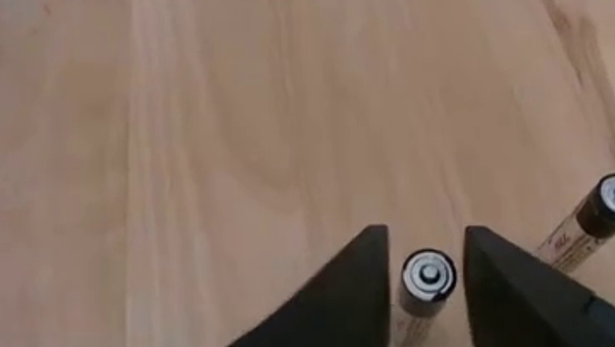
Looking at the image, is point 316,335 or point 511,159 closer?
point 316,335

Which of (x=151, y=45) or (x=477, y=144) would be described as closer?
(x=477, y=144)

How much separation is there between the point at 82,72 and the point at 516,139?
13.2cm

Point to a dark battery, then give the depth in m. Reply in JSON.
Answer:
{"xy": [597, 219], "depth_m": 0.108}

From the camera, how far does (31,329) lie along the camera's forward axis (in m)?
0.142

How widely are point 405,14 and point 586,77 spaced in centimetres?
6.3

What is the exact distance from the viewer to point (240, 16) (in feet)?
0.606

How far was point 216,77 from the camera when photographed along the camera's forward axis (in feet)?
0.570

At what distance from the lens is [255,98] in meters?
0.170

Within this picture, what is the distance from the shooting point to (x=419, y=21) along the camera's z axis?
18.1cm

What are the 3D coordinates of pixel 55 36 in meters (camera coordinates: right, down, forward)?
(-0.078, -0.043, 0.184)

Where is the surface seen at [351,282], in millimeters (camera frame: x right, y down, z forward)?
(6, 15, 78)

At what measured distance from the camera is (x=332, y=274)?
0.268 ft

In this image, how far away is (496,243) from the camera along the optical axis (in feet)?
0.302

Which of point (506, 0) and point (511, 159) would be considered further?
point (506, 0)

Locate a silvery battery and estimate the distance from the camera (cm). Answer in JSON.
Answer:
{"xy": [426, 288], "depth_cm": 9.8}

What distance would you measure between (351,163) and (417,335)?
0.053m

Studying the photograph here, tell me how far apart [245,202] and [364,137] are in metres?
0.039

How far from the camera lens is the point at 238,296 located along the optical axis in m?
0.143
